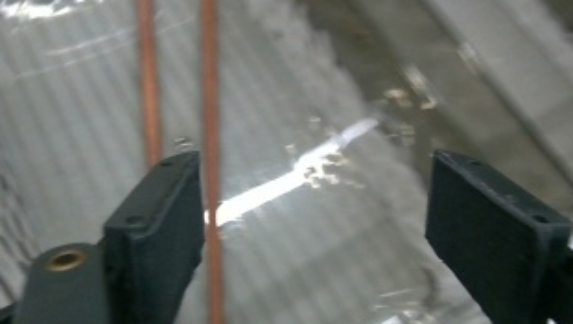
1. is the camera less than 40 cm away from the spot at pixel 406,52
yes
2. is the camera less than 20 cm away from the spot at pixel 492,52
no
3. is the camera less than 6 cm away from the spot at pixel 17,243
no
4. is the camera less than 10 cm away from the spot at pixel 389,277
no
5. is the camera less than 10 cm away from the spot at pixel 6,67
no
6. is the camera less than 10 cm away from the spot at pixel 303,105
no
